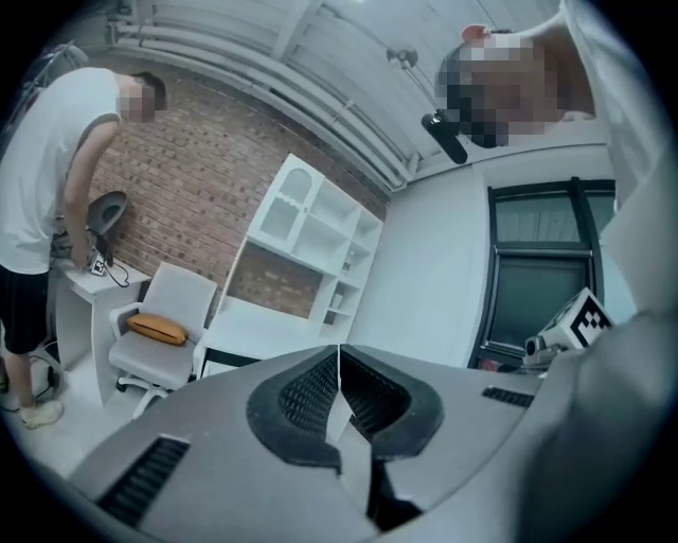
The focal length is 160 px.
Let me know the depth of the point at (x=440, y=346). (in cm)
Roughly 97cm.
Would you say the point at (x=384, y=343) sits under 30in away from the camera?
no
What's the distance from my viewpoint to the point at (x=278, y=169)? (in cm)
Roughly 120cm from the viewpoint.
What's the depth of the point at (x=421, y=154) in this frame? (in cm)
The camera is 154cm from the point at (x=421, y=154).
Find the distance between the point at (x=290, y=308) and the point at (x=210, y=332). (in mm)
It comes to 783mm.
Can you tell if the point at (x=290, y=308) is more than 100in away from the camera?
no
